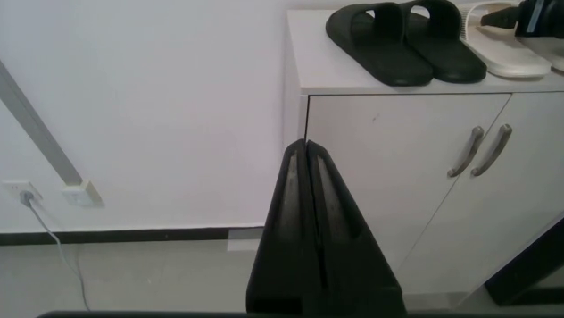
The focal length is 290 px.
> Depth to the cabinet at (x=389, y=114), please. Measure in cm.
32.3 centimeters
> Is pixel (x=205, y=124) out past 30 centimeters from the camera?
yes
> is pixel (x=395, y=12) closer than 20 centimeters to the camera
no
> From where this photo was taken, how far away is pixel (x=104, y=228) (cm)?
83.0 centimeters
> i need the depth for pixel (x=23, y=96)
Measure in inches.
21.4 inches
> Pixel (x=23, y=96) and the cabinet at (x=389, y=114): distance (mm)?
650 millimeters
